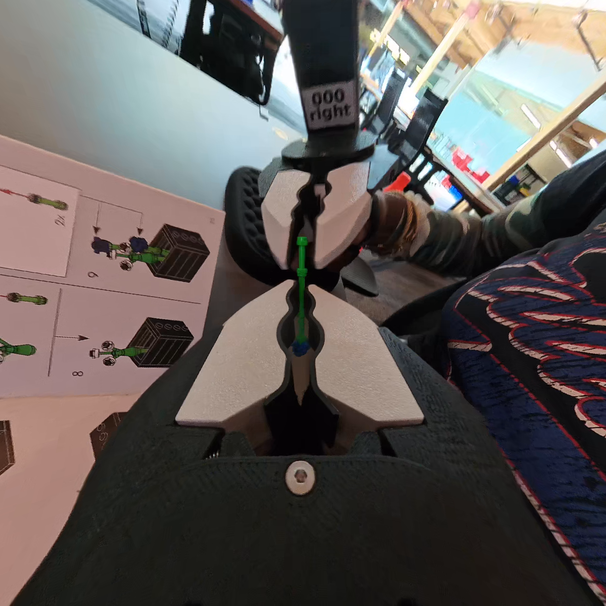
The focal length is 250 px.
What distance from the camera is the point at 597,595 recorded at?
11.8cm

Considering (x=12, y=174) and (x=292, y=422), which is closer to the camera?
(x=12, y=174)

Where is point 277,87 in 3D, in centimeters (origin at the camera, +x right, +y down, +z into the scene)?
(-36.8, -308.2, 363.2)

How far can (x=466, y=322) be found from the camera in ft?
0.718

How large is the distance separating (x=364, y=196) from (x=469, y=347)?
15.3 cm

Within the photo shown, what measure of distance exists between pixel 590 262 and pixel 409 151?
96.29 inches

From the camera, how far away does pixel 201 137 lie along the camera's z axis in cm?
32.9

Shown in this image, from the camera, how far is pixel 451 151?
4896 mm

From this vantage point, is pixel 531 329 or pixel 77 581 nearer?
pixel 77 581

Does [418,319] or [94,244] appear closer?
[94,244]

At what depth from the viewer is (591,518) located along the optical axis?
12.5 centimetres

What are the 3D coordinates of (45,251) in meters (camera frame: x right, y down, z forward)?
(-0.103, -0.021, 0.102)

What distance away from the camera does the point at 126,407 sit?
124 mm

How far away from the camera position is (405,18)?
15.632ft

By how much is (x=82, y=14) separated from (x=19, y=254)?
0.514 metres

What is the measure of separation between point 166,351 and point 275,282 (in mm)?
119

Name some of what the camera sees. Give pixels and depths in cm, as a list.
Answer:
- green stem [301,296]: 12.7 cm
- table [98,98]: 26.5 cm
- propped booklet [108,262]: 11.3 cm

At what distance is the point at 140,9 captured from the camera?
4.727 feet
